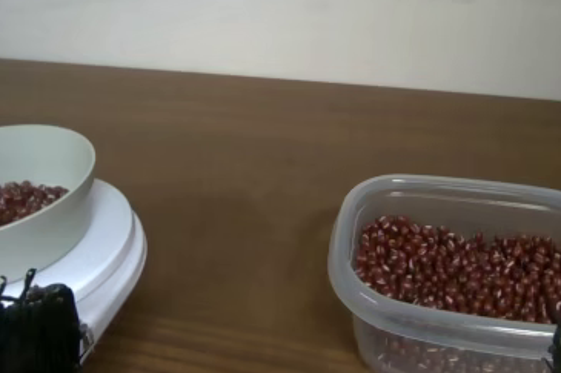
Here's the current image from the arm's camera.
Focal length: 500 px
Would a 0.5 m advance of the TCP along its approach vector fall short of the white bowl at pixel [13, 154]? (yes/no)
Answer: no
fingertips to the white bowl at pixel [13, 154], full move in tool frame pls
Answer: Go 0.213 m left, 0.082 m down and 0.226 m forward.
